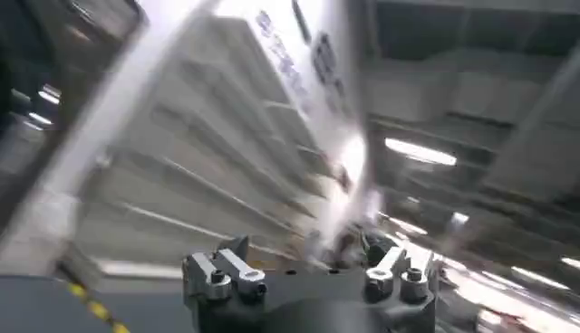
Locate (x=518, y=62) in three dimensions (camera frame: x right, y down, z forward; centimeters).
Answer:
(262.2, -127.6, 345.4)

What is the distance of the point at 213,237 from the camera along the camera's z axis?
2.665 m

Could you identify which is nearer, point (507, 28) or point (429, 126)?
point (507, 28)

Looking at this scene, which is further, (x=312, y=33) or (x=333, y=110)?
(x=333, y=110)

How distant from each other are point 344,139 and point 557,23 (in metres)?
2.843

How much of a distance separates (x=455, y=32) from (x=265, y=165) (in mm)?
2743

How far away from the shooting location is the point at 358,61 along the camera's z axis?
175.16 inches

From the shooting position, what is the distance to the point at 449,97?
14.668 ft

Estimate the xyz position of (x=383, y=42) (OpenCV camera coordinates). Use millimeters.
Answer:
(1268, -1821, 4199)

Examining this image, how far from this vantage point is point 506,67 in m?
3.580

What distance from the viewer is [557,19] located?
2848 millimetres

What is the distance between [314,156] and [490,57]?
95.44 inches

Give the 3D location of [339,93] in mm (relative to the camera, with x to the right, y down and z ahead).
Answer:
(634, -1092, 4159)

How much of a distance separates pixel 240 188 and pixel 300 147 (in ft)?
3.289

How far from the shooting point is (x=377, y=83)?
16.262 ft

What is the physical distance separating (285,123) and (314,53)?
0.854 meters

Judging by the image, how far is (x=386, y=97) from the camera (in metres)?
5.141

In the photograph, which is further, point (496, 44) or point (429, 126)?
point (429, 126)

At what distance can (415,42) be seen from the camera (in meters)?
3.914

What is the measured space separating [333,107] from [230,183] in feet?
6.800

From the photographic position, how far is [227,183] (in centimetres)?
259.6
